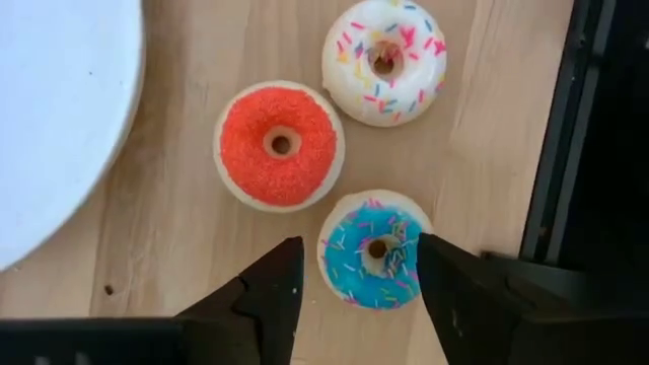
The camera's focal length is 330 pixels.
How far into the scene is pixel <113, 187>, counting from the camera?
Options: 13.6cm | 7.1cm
13.6cm

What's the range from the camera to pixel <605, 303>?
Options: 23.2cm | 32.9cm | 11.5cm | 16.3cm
16.3cm

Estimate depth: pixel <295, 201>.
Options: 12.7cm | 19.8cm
12.7cm

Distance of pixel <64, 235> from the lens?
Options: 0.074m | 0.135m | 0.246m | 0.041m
0.135m

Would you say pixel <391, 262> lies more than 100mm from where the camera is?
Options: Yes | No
Yes

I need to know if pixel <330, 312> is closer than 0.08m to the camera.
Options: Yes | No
No

